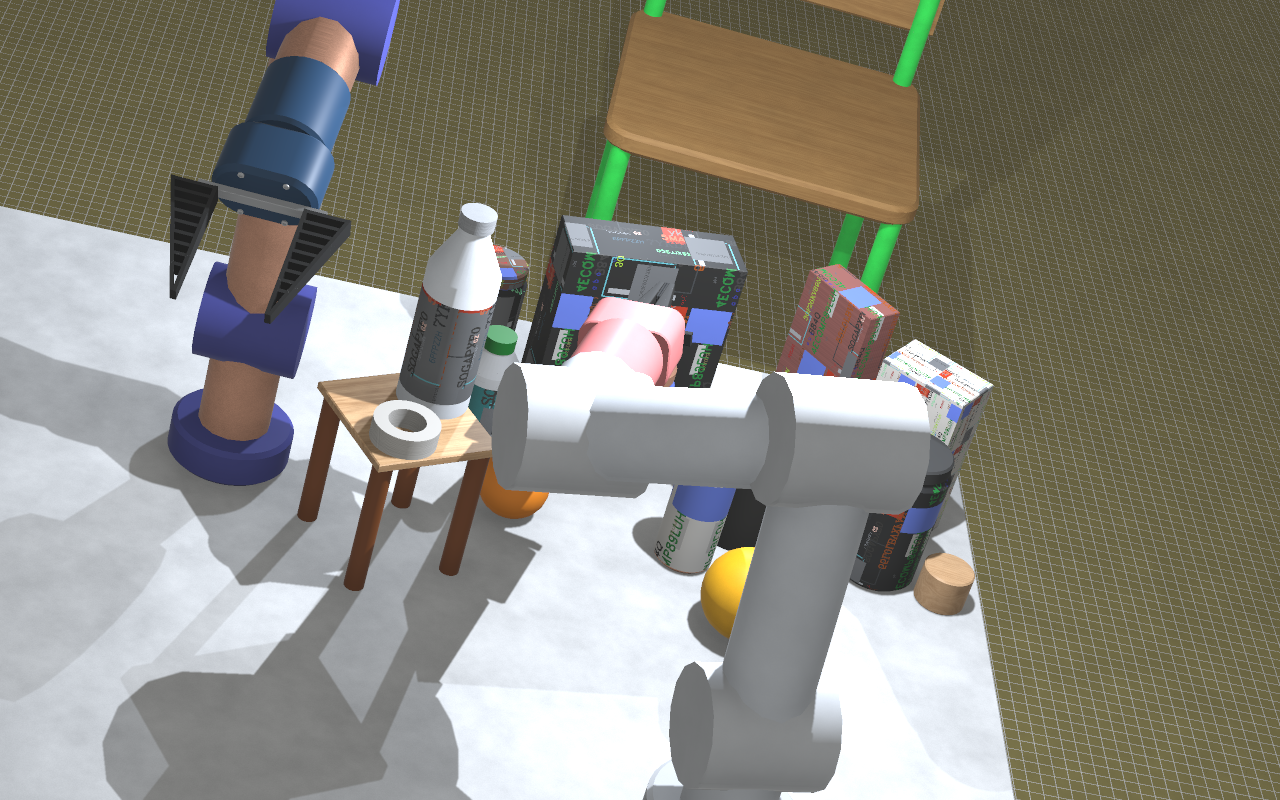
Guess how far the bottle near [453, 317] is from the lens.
2.12 m
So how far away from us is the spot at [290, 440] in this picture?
2.28 m
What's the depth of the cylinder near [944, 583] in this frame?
2.35 m
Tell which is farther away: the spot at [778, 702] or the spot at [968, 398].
The spot at [968, 398]
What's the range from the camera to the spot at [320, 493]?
2.23 m
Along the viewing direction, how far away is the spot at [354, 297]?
2.56 m
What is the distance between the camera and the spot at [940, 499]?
2.33 m
